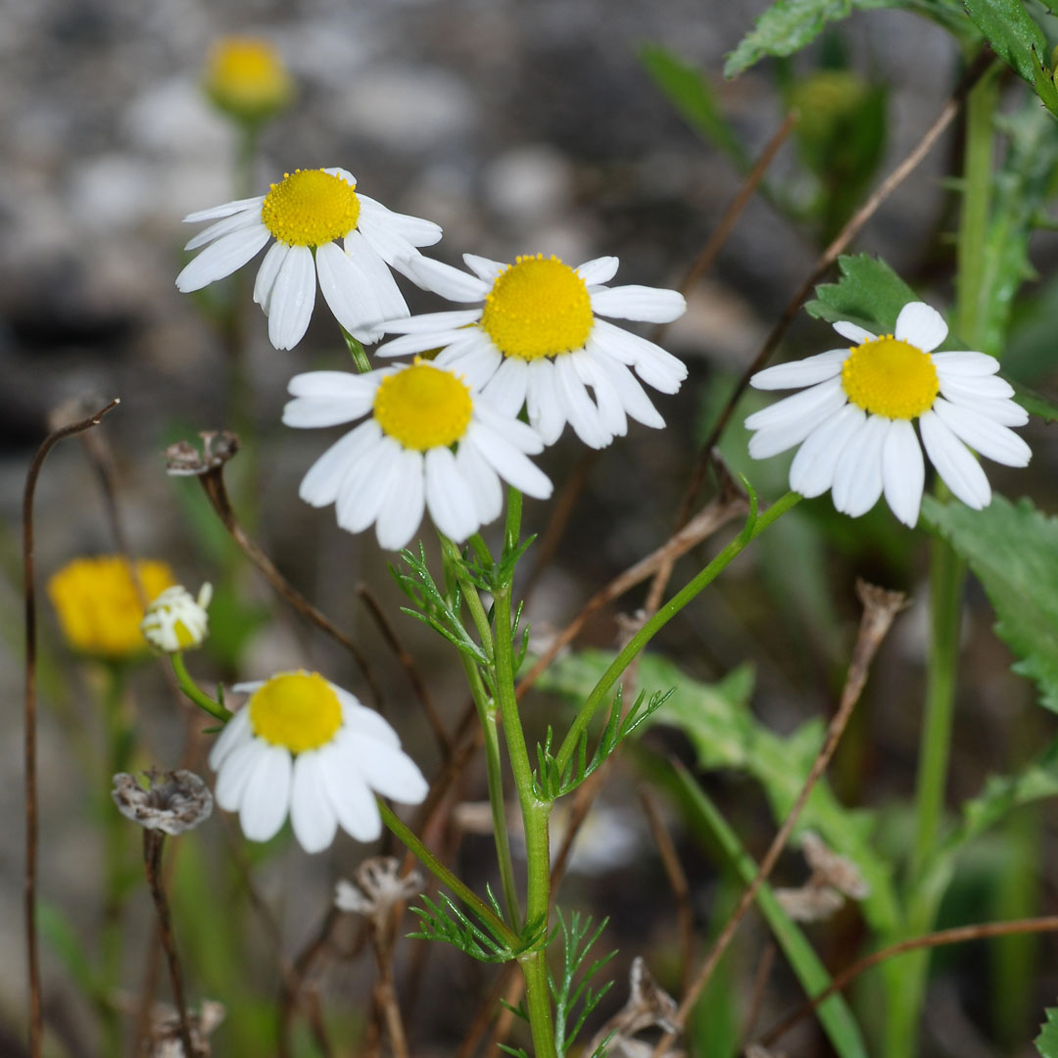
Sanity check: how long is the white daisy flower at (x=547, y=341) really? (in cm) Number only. 2.4
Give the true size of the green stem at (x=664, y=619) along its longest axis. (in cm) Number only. 2.7
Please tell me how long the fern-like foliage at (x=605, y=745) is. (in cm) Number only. 1.4
